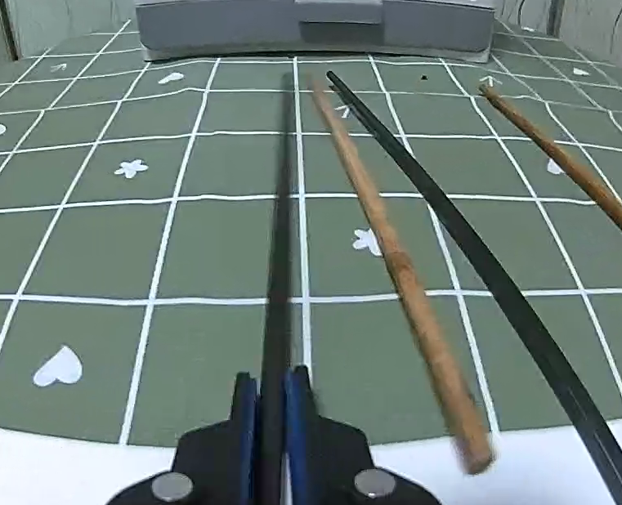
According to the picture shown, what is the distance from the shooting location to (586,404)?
0.124 meters

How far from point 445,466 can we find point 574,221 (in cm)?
12.3

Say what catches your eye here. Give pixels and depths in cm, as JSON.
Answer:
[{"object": "loose wooden chopstick", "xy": [390, 259], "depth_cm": 16.2}, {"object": "green checked tablecloth", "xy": [71, 250], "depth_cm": 16.6}]

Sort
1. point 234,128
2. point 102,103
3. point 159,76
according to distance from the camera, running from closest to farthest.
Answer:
point 234,128 < point 102,103 < point 159,76

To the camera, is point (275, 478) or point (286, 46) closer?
point (275, 478)

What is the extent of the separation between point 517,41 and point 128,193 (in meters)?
0.343

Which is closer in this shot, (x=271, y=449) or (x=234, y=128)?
(x=271, y=449)

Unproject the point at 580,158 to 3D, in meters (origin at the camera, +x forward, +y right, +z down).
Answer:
(0.222, 0.135, -0.047)

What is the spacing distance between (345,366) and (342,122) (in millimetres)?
136

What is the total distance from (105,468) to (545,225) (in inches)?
6.75

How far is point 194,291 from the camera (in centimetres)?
15.3

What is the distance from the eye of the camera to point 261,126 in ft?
0.754

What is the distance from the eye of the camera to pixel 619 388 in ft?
0.420

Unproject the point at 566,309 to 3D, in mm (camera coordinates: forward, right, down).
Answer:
(150, 85, 18)

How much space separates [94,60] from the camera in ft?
1.049

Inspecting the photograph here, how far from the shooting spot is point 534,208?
189 millimetres

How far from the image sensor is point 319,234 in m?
0.173

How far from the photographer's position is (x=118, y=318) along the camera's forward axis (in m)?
0.145
